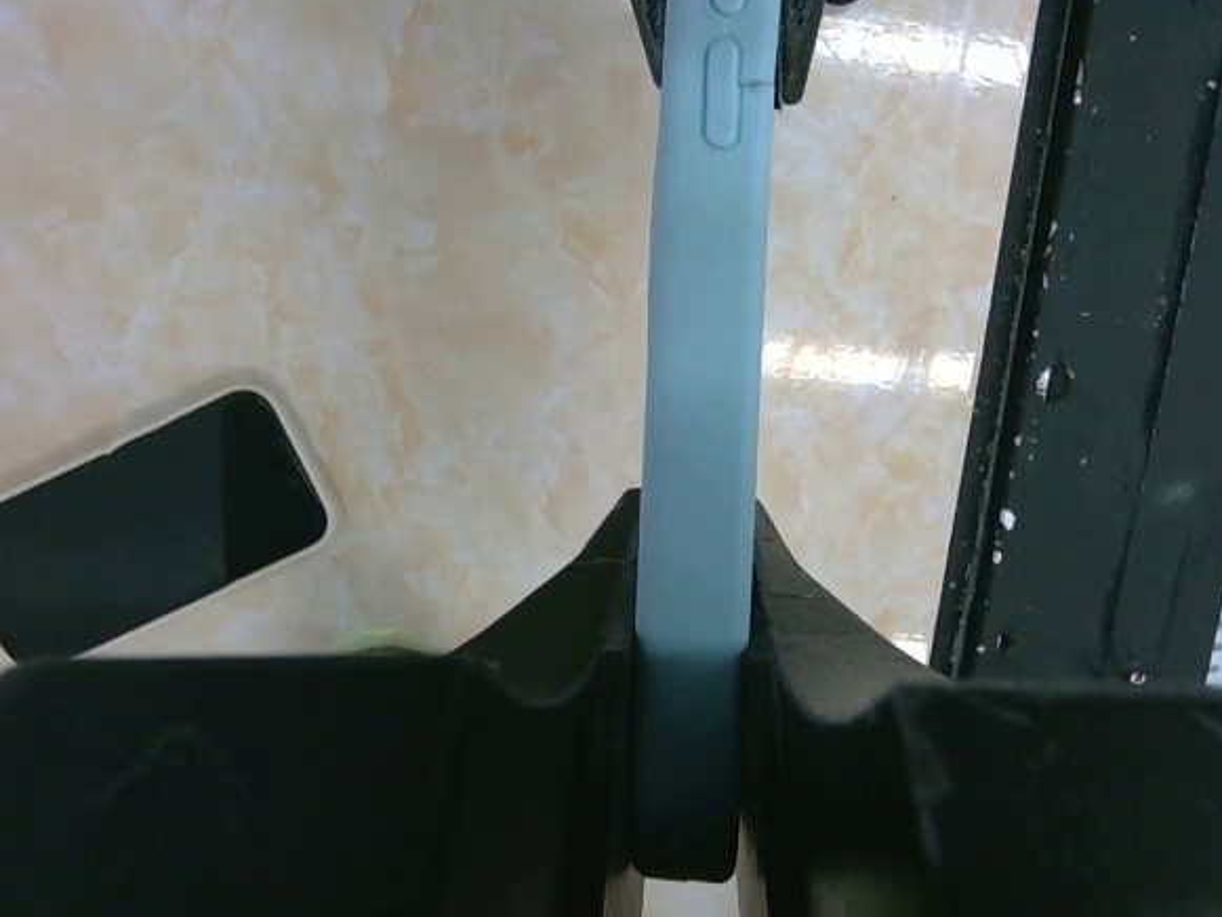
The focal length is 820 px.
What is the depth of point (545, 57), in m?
0.329
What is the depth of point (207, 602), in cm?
35.2
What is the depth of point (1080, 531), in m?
0.373
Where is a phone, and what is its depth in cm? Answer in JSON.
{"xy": [202, 501], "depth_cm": 33.2}
